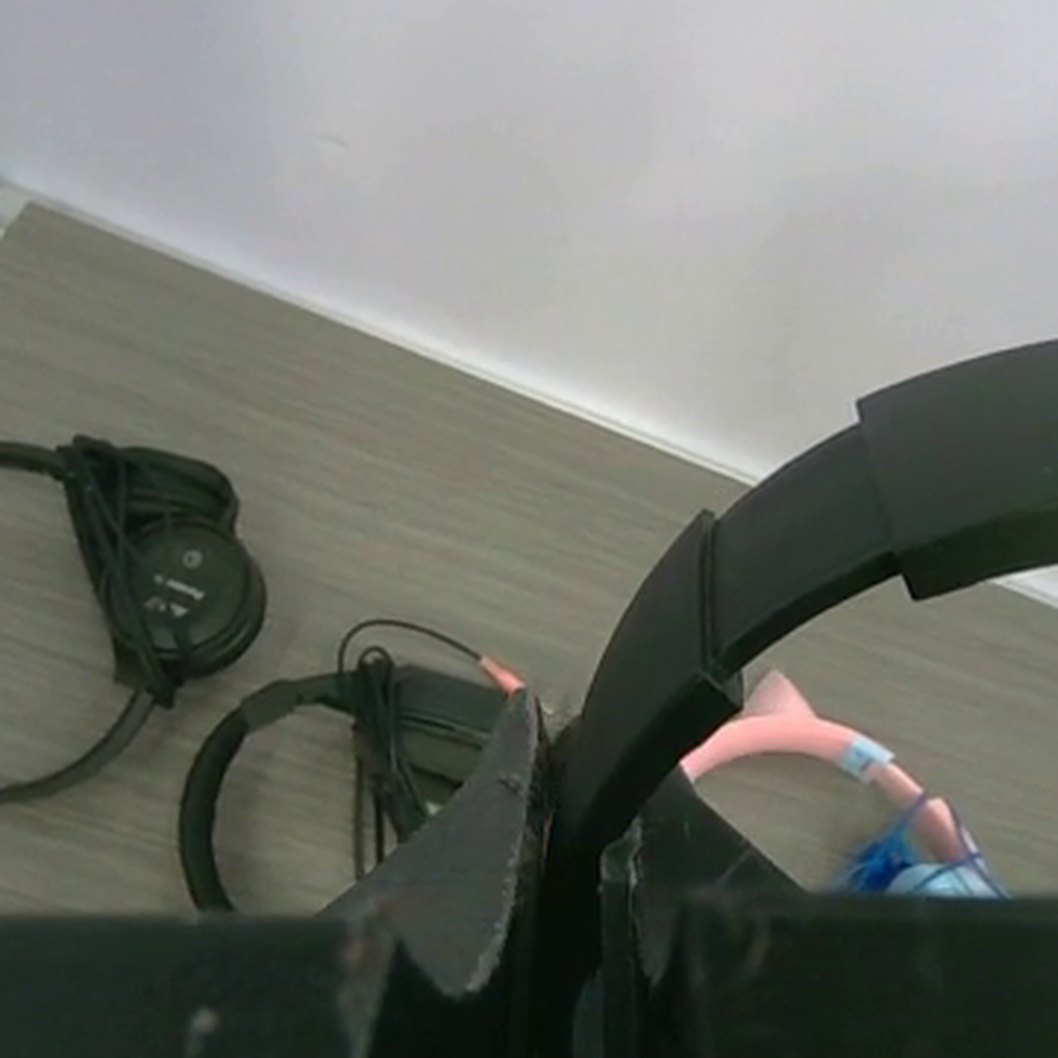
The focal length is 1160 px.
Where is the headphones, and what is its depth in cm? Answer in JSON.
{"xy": [180, 592], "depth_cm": 50.1}
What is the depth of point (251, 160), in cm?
59.8
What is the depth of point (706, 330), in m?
0.63
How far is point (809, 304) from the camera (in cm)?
59.8
